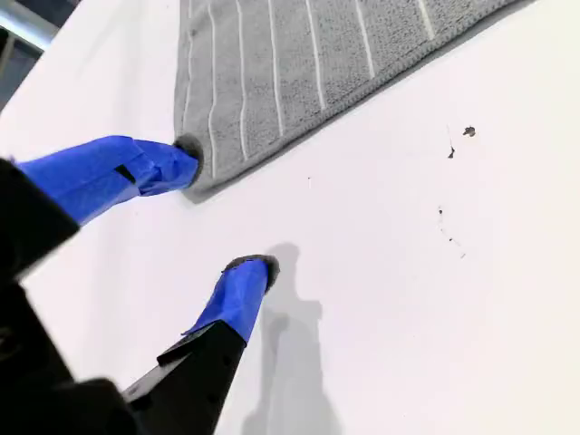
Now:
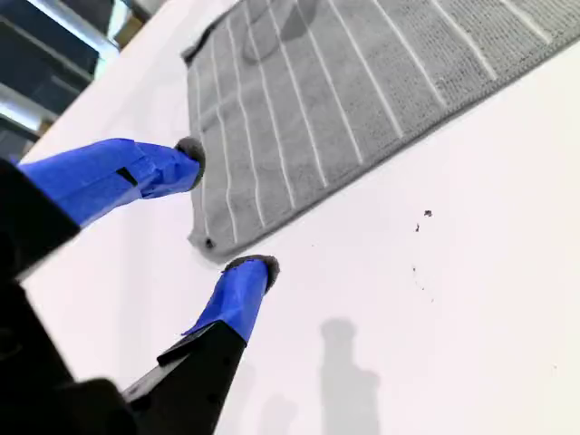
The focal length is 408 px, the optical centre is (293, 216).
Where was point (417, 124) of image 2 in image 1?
[456, 19]
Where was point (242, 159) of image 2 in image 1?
[230, 70]
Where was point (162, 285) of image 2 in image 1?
[139, 221]
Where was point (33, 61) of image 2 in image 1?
out of view
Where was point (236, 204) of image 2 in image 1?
[219, 130]
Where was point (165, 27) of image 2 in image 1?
out of view
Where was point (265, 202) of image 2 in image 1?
[251, 128]
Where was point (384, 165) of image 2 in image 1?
[404, 80]
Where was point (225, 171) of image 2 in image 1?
[211, 87]
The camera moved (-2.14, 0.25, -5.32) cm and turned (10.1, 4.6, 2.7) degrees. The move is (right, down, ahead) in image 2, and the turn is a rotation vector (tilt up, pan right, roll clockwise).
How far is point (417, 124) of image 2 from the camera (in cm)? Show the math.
Match in image 1: (456, 19)
Lens distortion: small
Without the rotation = (456, 19) rotated by (-10.1, -4.6, -2.7) degrees = (403, 99)
Parallax in y = 99 - 124 = -25 px
Pixels from centre = 99 - 216 = -117 px
Depth = (focal length · move down - pixels from centre · move ahead) / parallax = (408 · 0.25 - (-117) · (-5.32)) / (-25) = (102 - 622.44) / (-25) = -520.44 / (-25) = 20.8 cm
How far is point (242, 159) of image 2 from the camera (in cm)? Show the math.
Match in image 1: (230, 70)
Lens distortion: small
Without the rotation = (230, 70) rotated by (-10.1, -4.6, -2.7) degrees = (195, 149)
Parallax in x = 195 - 242 = -47 px
Pixels from centre = 195 - 293 = -98 px
Depth = (focal length · move right - pixels from centre · move ahead) / parallax = (408 · (-2.14) - (-98) · (-5.32)) / (-47) = (-873.12 - 521.36) / (-47) = -1394.48 / (-47) = 29.7 cm
